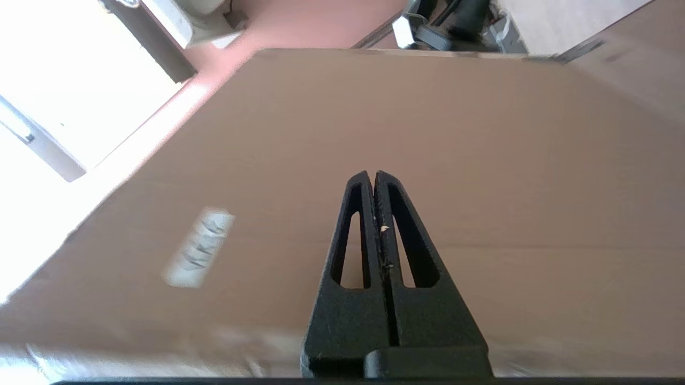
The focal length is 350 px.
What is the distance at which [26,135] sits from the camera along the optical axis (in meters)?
1.42

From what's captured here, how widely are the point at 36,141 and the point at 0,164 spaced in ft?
0.59

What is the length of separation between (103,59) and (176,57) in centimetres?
28.6

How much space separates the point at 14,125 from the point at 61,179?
262 millimetres

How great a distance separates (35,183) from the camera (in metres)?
1.50

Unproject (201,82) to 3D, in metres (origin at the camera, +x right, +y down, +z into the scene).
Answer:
(-0.572, -0.449, 1.372)

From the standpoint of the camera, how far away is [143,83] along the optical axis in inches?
52.81

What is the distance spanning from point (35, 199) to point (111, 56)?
2.559 feet

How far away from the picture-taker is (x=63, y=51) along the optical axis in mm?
1296

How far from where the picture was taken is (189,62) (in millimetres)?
1341

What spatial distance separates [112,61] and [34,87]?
357 millimetres

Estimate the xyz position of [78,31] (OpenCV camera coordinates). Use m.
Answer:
(-0.986, -0.604, 1.262)

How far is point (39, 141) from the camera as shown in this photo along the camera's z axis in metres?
1.44

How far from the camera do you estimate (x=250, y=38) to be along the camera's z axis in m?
1.33

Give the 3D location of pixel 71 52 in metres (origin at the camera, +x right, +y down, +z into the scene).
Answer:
(-1.038, -0.540, 1.297)

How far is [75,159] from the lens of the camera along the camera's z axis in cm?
148.9

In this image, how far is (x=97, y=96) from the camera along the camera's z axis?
4.500 ft
